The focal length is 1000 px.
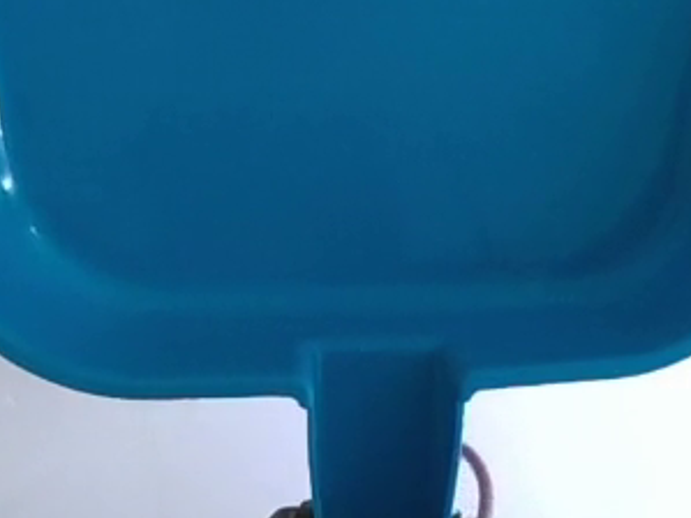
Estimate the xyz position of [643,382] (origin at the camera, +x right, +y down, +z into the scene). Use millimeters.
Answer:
(266, 110, 858)

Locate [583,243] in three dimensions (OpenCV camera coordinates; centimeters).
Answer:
(3.5, -0.2, 14.2)

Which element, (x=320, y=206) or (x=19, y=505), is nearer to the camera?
(x=320, y=206)

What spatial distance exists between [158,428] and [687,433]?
474 millimetres

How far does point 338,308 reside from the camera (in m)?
0.140

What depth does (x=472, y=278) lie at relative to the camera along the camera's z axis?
0.143m

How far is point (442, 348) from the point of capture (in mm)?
130

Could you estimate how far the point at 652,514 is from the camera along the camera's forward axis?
2.989 ft

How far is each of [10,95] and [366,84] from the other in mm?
47

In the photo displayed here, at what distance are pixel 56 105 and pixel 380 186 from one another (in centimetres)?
4.5

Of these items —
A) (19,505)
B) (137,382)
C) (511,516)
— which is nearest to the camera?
(137,382)

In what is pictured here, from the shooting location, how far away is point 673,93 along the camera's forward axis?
14.1 centimetres

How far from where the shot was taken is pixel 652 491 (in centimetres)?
90.2

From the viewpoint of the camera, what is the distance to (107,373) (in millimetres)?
126

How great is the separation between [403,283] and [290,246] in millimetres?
17

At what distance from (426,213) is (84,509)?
0.743 m

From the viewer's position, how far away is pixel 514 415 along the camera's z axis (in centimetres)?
84.6

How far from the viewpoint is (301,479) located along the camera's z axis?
836 mm

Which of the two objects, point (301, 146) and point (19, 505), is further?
point (19, 505)

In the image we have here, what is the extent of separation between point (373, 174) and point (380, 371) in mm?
29

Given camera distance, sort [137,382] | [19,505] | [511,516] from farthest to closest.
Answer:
[511,516] > [19,505] > [137,382]

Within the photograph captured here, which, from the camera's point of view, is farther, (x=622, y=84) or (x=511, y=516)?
(x=511, y=516)

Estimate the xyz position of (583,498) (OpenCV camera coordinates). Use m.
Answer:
(0.222, 0.222, 0.892)
